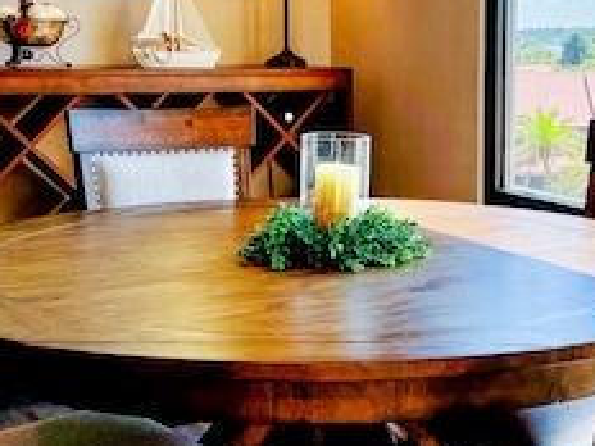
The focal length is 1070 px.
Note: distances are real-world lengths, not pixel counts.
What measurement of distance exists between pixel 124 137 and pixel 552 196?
1253 mm

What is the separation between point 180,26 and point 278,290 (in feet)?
7.69

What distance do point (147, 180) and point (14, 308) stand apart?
3.99 feet

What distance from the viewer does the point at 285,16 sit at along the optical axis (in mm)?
3832

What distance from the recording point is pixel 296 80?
366 centimetres

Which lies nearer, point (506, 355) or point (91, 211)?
point (506, 355)

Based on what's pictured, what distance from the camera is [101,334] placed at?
1.39 metres

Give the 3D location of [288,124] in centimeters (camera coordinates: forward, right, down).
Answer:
(379, -3, -35)

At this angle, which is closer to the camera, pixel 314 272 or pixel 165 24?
pixel 314 272

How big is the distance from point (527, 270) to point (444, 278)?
0.15m

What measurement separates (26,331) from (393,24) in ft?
8.38

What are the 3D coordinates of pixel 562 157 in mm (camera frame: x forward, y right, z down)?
(3093, 782, -192)

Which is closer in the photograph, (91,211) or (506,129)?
(91,211)

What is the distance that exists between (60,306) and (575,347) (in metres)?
0.72

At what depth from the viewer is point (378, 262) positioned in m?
1.77

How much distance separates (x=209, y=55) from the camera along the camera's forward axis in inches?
144

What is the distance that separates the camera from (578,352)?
4.24 ft

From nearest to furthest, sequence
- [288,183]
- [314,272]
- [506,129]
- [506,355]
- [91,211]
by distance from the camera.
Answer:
[506,355] → [314,272] → [91,211] → [506,129] → [288,183]

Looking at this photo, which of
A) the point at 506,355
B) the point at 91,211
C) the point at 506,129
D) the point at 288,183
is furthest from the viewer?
the point at 288,183

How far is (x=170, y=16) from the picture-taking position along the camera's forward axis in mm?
3766

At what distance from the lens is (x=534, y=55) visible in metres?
3.17

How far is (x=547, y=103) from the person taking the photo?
10.3 feet

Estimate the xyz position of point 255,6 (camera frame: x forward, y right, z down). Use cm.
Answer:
(403, -16, -81)
